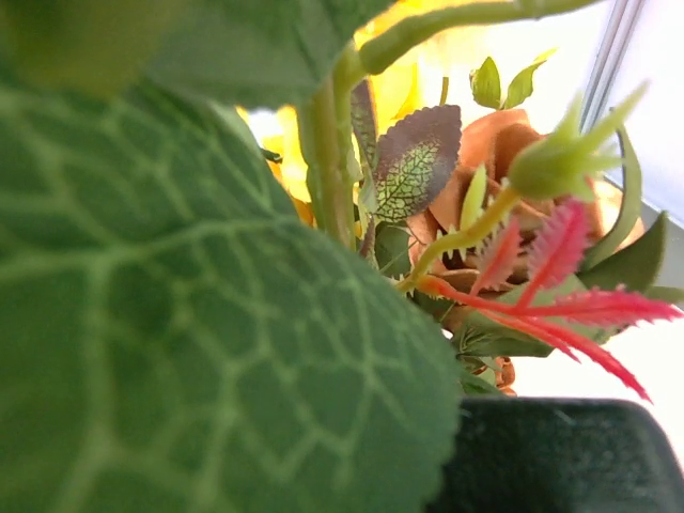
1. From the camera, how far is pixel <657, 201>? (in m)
0.719
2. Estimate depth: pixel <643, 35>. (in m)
0.672
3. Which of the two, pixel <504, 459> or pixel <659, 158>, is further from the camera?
pixel <659, 158>
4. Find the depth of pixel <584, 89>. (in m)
0.787
